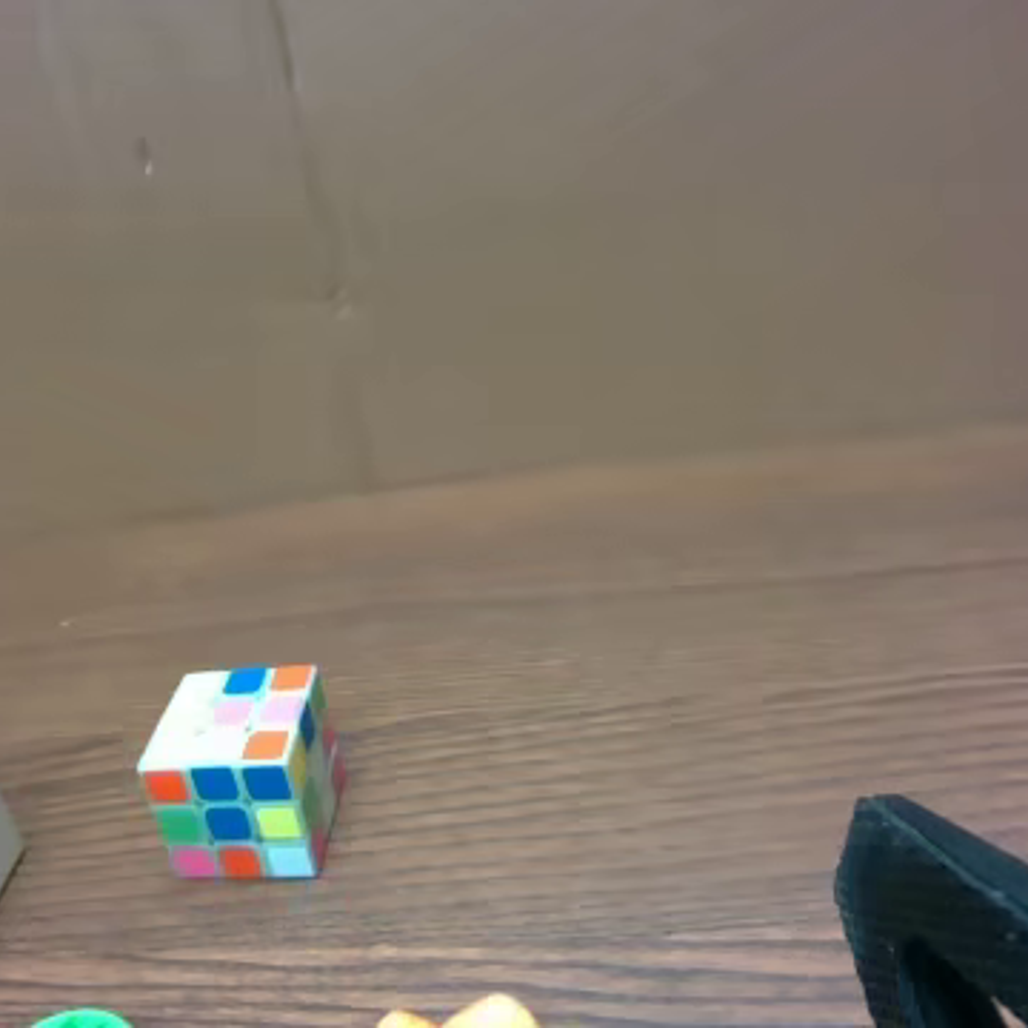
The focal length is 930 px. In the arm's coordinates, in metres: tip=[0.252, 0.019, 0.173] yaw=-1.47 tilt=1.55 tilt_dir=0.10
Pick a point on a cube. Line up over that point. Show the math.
Cube: at (241, 772)
Going straight down, the gripper lands: below the picture
Offset right in the picture ~ -0.076 m
Offset up in the picture ~ 0.179 m
Picture right, in the arm's axes = (cos(yaw), sin(yaw)) = (cos(-1.47), sin(-1.47)) = (0.101, -0.995)
Picture up, in the arm's axes = (-sin(yaw), cos(yaw)) = (0.995, 0.101)
Move = offset right * picture right + offset up * picture up = -0.076 * (0.101, -0.995) + 0.179 * (0.995, 0.101) = (0.170, 0.094) m
New position = tip + move = (0.252, 0.019) + (0.170, 0.094) = (0.422, 0.113) m
Length of the move = sqrt(0.170**2 + 0.094**2) = 0.194 m
Already lined up (within 0.02 m)? 0.194 >= 0.02, so no
